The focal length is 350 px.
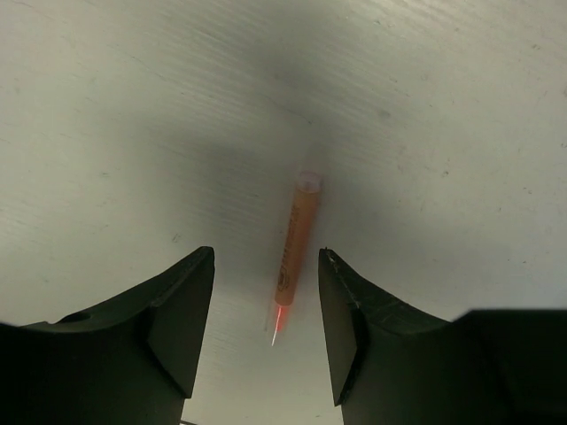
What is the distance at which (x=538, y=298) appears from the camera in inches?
7.80

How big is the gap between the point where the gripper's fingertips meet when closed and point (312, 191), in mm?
39

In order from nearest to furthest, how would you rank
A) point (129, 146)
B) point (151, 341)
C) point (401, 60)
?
point (151, 341), point (401, 60), point (129, 146)

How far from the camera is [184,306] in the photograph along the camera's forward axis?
0.341 ft

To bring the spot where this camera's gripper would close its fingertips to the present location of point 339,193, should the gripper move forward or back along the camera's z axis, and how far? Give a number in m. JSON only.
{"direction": "forward", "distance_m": 0.020}

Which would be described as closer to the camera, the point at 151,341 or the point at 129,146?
the point at 151,341

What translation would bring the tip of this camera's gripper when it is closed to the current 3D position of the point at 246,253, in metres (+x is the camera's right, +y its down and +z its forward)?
(-0.011, 0.004, 0.045)

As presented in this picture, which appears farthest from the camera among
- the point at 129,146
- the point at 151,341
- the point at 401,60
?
the point at 129,146

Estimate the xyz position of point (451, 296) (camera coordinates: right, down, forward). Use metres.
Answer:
(0.102, 0.047, 0.202)

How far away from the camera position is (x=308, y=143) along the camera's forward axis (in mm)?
157

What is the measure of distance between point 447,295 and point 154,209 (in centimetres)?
17.2

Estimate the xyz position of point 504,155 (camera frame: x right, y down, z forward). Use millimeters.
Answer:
(101, -27, 153)

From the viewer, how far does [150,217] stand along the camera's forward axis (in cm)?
18.5

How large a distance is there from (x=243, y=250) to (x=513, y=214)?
5.45 inches

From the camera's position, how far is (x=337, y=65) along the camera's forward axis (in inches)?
5.42

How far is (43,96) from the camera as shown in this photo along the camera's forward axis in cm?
15.3

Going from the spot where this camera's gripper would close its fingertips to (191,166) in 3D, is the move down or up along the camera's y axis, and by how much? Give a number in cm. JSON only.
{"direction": "up", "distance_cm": 4.0}

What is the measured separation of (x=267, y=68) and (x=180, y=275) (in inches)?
3.49

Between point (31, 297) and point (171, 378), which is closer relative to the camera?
point (171, 378)

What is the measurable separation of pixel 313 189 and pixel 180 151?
6.5cm

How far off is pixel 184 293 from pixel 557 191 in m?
0.172

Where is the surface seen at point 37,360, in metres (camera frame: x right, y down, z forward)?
(-0.032, 0.020, 0.047)

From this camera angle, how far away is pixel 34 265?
21.2 cm

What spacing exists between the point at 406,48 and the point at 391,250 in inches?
3.91

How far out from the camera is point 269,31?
0.435 feet

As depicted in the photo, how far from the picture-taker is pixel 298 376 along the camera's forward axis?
25.7cm
